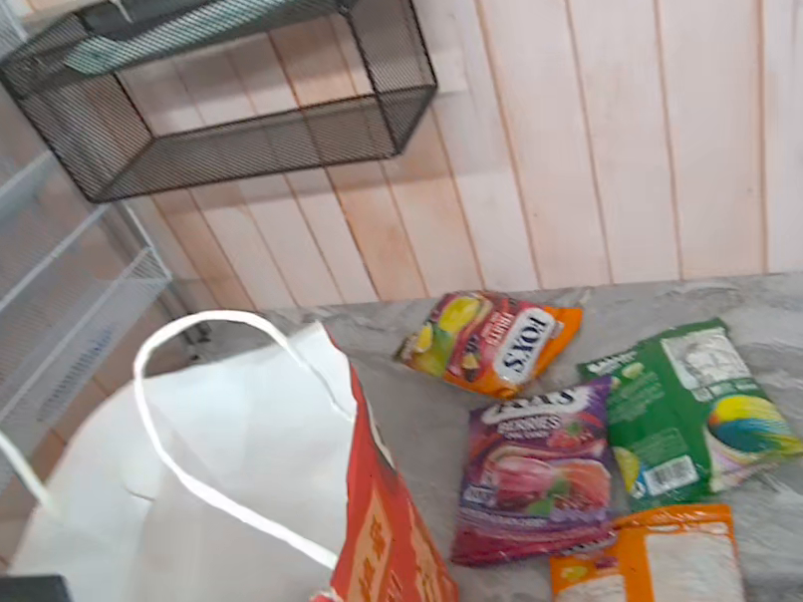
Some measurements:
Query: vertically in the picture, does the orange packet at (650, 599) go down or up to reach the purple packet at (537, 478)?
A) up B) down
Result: A
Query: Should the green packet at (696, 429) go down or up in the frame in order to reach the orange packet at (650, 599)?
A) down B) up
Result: A
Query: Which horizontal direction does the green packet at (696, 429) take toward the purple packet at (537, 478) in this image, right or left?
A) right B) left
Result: B
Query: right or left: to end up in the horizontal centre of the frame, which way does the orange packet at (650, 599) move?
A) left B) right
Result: A
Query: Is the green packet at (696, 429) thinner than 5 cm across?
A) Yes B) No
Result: B
